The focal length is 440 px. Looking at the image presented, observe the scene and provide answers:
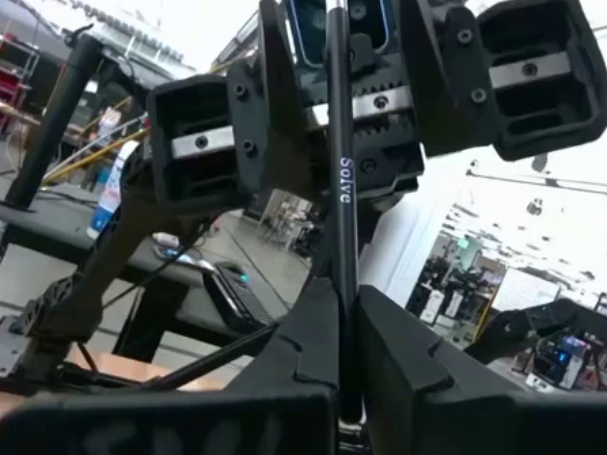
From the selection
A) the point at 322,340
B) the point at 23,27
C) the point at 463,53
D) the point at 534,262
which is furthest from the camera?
the point at 23,27

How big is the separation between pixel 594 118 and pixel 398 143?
0.252 ft

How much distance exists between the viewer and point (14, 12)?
16.477 feet

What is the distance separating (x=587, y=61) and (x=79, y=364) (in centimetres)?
83.0

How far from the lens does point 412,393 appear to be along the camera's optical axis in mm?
62

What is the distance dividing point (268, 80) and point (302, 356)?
96 mm

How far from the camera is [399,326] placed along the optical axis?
8.1 centimetres

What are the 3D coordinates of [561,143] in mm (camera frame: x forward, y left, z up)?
(173, -104, 34)

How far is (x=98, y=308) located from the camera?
61.2cm

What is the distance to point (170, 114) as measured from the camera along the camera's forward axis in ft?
0.651

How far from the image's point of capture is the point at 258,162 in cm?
17.3

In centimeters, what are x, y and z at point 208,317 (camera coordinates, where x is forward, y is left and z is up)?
(102.2, 22.0, -20.8)

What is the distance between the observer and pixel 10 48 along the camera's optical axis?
513.3 cm

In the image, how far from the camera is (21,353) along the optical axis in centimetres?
67.2

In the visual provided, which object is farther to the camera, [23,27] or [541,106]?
[23,27]

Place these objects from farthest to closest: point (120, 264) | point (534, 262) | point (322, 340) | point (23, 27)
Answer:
point (23, 27) → point (534, 262) → point (120, 264) → point (322, 340)

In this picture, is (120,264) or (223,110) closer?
(223,110)

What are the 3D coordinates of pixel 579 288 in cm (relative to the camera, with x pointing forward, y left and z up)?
(408.3, -260.6, -57.8)

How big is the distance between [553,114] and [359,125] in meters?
0.080

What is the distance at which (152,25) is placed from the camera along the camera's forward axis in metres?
4.611

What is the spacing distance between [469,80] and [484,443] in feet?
0.490

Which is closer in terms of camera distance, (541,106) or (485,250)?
(541,106)

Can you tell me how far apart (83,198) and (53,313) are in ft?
2.397
